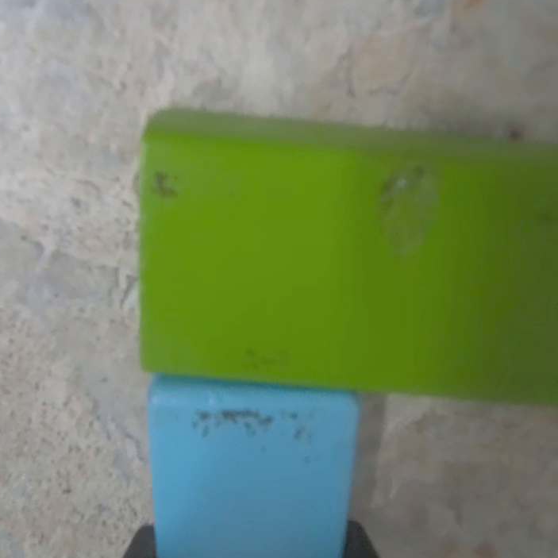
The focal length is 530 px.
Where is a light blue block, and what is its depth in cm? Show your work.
Pixel: (253, 449)
Edges: (155, 533), (345, 533)
Size in the image = 345 − 155 = 190 px
Actual size ≈ 2.8 cm
Depth = focal length × actual size ÷ size in the image = 530 × 2.8 ÷ 190 = 7.8 cm
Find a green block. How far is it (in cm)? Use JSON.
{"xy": [354, 258], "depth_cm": 6.2}
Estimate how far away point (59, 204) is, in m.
0.08
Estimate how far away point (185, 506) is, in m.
0.08
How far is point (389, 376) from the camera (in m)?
0.07
